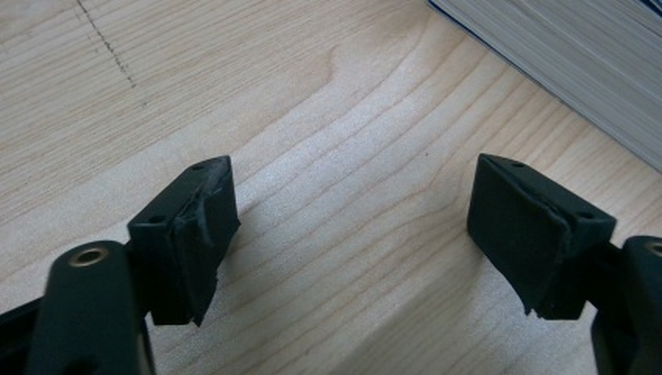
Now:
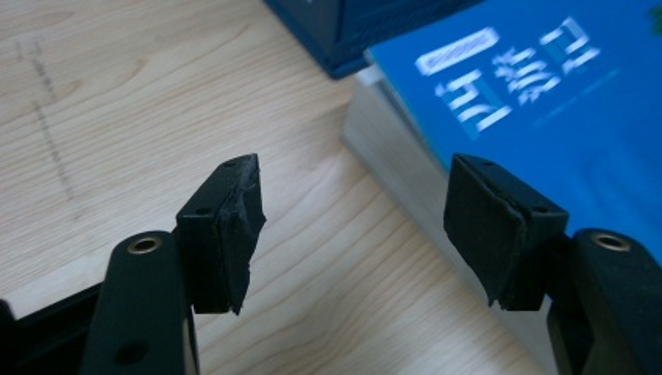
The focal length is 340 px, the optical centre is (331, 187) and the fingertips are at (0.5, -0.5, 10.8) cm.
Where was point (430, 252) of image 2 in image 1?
[562, 107]
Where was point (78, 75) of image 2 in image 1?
out of view
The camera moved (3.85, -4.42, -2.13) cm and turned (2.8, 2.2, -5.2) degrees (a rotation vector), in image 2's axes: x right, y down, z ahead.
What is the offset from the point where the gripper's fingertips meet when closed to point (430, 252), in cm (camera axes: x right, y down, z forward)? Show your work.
Same point in image 1: (562, 107)
Lens distortion: small
Corrected for the turn = (562, 107) rotated by (-2.8, -2.2, 5.2) degrees = (547, 146)
Disparity in x = 547 - 430 = 117 px
Pixels from centre = 547 - 331 = 216 px
Depth = (focal length * move right - pixels from centre * move ahead) / disparity = (340 * 3.85 - 216 * (-2.13)) / 117 = (1309 - (-460.08)) / 117 = 1769.08 / 117 = 15.1 cm
Right of the camera = (x - centre x) * depth / focal length = (430 - 331) * 15.1 / 340 = 4.4 cm
Down from the camera = (y - centre y) * depth / focal length = (252 - 187) * 15.1 / 340 = 2.9 cm
Offset = (right, down, depth) - fingertips = (4.4, 2.9, 15.1) - (0.5, -0.5, 10.8) = (3.9, 3.4, 4.3) cm
Would the fingertips close on that exact spot? no
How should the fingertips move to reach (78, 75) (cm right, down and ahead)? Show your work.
Same point in image 1: out of view, so can't triangulate
Estimated depth: about 18.1 cm
Right of the camera = (x - centre x) * depth / focal length = (78 - 331) * 18.1 / 340 = -13.5 cm
Down from the camera = (y - centre y) * depth / focal length = (75 - 187) * 18.1 / 340 = -6.0 cm
Offset = (right, down, depth) - fingertips = (-13.5, -6.0, 18.1) - (0.5, -0.5, 10.8) = (-14.0, -5.5, 7.3) cm
Would the fingertips close on that exact spot? no
